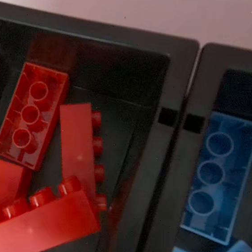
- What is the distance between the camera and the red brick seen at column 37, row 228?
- 145 millimeters
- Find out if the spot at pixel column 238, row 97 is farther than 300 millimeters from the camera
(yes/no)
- no
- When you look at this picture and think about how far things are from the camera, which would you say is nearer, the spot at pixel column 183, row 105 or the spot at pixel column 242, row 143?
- the spot at pixel column 183, row 105
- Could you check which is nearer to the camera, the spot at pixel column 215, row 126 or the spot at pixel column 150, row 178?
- the spot at pixel column 150, row 178
